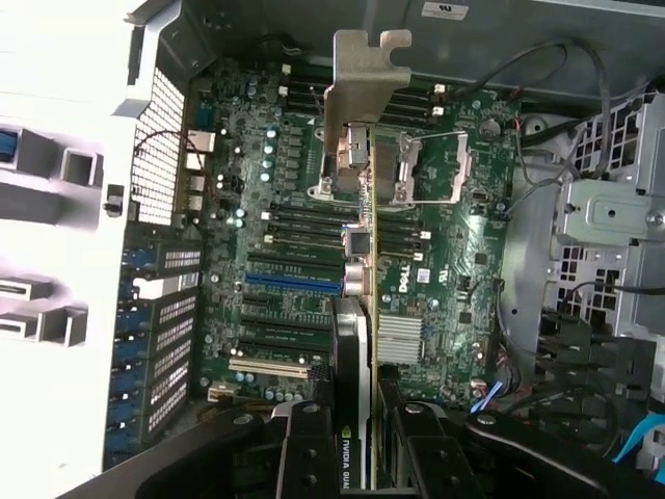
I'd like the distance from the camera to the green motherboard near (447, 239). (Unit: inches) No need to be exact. Depth: 15 inches.
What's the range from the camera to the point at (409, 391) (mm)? 393 millimeters or so.
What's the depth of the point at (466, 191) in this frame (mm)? Roughly 392 millimeters from the viewpoint.
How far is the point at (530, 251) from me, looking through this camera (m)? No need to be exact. Roughly 0.41 meters.
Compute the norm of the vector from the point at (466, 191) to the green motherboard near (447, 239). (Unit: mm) Straight line: 49 millimeters.
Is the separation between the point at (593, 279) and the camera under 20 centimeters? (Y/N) N
